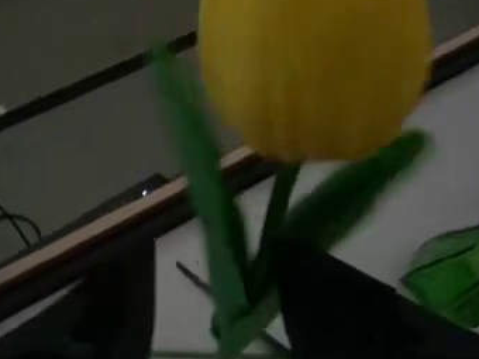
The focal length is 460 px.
When the green vase at x=468, y=262 is spotted after the green leaf at x=327, y=213 during a straight side-to-side glance across the photo, toward which side, left or right, is the glance moving?
Right
In a camera frame with z pointing forward, is the z-offset from the yellow tulip at x=314, y=33 to the green leaf at x=327, y=213 positive or negative?
Positive
Reading this image like a line of Arabic text, which would you reach first, the yellow tulip at x=314, y=33 or the green vase at x=468, y=262?
The green vase
To put the green leaf at x=327, y=213 dead centre, is aiming the camera a bit more to the left the correct fix?
No
Suppose a haze effect is added that grows stronger toward the top of the picture; which of the yellow tulip at x=314, y=33 or the green vase at x=468, y=262 looks hazier?
The yellow tulip
Moving the green vase at x=468, y=262 and the green leaf at x=327, y=213 only sideways so that one eclipses the other as seen from the camera, which gets eclipsed, the green vase at x=468, y=262 or the green leaf at x=327, y=213?
The green vase
